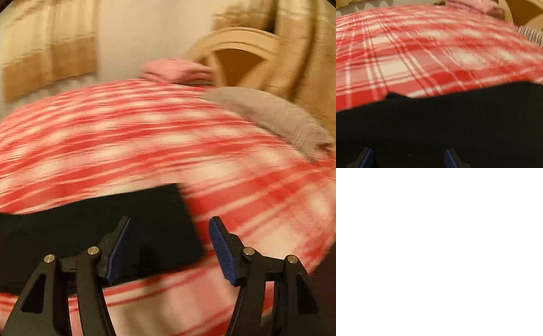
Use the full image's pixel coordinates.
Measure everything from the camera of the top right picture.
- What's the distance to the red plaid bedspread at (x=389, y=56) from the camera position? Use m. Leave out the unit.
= 0.268
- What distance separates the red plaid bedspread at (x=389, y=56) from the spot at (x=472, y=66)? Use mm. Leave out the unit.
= 168
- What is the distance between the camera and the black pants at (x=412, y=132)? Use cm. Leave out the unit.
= 12.9
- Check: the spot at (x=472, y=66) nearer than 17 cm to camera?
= No
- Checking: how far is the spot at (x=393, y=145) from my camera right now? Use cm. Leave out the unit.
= 11.4
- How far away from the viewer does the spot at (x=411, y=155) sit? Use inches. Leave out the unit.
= 4.4
